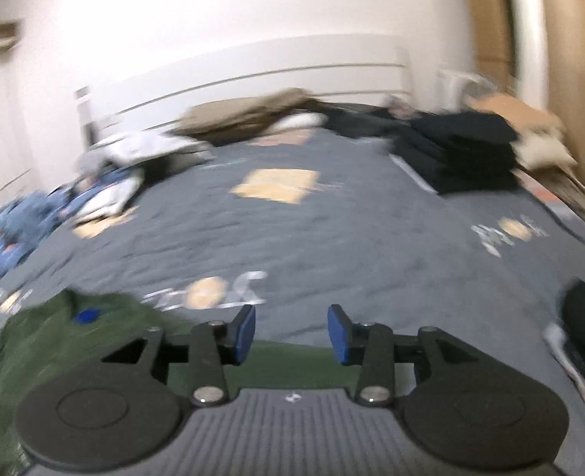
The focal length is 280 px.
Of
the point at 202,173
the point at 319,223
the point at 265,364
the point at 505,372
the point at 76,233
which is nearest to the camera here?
the point at 505,372

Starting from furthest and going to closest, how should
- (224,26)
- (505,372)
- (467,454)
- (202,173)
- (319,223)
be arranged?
(224,26), (202,173), (319,223), (505,372), (467,454)

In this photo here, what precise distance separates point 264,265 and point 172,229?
0.904ft

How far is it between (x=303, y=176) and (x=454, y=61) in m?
1.48

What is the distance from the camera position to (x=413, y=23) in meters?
1.19

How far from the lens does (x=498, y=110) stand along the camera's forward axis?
0.96m

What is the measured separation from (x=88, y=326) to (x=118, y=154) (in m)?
0.69

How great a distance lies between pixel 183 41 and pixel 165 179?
96.9cm

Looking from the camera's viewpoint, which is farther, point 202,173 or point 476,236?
point 202,173

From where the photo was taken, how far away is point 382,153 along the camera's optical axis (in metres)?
0.81

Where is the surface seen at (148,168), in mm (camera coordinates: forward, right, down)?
(905, -522, -252)

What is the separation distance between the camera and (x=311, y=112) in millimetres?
1234

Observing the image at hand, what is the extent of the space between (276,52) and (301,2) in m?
0.35

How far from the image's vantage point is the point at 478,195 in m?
0.52

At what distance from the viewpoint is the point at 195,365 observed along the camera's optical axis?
6.9cm

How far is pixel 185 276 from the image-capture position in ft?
1.43

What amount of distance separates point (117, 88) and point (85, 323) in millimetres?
1648

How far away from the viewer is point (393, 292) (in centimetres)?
34.2

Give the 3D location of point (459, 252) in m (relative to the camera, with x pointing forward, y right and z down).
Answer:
(0.379, 0.259, 0.021)

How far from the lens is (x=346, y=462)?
0.04 meters

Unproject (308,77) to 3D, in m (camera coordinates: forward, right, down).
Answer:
(1.337, 0.083, -0.863)

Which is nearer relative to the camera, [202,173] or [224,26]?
[202,173]

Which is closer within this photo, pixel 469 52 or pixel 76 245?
pixel 76 245
